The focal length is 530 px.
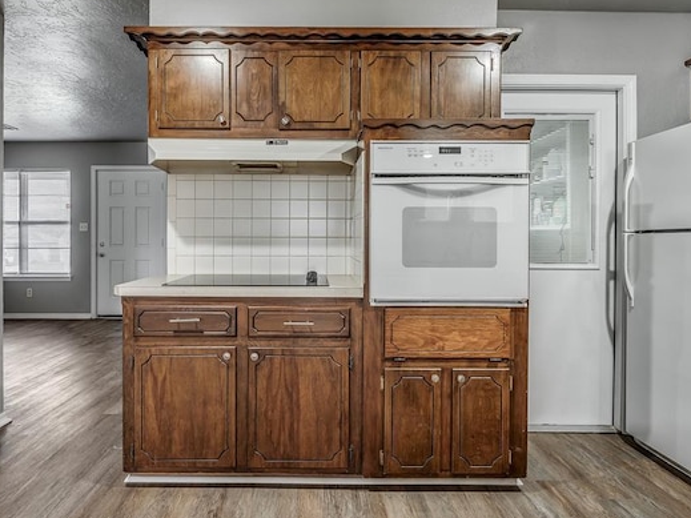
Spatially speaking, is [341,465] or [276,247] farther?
[276,247]

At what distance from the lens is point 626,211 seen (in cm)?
290

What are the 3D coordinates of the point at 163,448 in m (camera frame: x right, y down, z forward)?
(-0.80, 0.82, 2.32)

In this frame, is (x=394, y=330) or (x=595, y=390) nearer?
(x=394, y=330)

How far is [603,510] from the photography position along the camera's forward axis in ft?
7.35

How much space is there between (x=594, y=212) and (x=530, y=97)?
0.77 metres

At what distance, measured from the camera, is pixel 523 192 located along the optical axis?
2.32 m

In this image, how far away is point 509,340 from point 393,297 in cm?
53

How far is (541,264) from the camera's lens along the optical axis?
3.19 m

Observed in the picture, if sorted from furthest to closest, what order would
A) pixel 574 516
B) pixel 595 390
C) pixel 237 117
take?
1. pixel 595 390
2. pixel 237 117
3. pixel 574 516

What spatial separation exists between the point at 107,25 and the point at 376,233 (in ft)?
7.70

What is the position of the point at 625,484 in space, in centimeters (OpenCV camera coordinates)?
(126, 102, 249)

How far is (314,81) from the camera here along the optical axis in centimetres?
261

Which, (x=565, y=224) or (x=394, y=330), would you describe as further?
(x=565, y=224)

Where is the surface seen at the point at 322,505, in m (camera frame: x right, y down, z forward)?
(-0.10, 1.01, 2.22)

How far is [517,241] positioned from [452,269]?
0.31 meters

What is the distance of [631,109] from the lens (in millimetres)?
3102

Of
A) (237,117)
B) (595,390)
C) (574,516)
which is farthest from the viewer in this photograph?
(595,390)

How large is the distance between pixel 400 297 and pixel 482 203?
54 centimetres

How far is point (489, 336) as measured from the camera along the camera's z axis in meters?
2.33

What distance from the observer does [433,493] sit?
7.69 ft

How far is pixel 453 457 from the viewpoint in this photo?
7.68 feet

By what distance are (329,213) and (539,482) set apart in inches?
67.1
